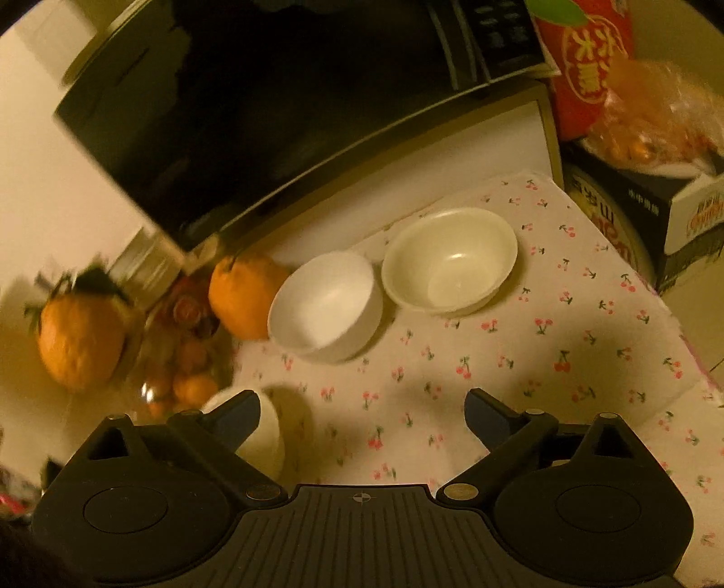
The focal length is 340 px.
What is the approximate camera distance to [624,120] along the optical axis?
0.33m

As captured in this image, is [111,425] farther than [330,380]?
No

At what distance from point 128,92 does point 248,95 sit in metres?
0.12

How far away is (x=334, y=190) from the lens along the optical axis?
367mm

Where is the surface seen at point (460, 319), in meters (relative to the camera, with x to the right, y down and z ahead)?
(0.081, 0.005, 0.276)

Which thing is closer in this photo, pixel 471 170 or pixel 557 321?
pixel 557 321

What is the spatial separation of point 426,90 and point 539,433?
29.2 cm

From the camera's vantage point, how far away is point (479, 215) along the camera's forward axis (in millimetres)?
278

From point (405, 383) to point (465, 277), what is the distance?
11.2 cm

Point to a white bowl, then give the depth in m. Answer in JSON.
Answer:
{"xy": [326, 305], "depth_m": 0.350}

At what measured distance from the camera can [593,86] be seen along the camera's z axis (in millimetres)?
363

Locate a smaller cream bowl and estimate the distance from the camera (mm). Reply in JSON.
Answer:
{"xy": [450, 260], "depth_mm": 309}

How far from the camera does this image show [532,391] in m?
0.21

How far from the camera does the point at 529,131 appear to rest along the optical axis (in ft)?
1.11

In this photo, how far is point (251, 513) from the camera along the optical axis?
50mm

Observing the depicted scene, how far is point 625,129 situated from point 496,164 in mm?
241

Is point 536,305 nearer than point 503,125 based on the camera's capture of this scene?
Yes

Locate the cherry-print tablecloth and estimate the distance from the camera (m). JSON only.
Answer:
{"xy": [498, 362], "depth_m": 0.238}

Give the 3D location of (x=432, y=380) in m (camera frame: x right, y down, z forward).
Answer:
(0.054, 0.052, 0.256)

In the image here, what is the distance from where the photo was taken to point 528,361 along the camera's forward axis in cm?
22.6

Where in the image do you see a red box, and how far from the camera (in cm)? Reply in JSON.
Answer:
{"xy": [584, 64], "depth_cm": 33.5}
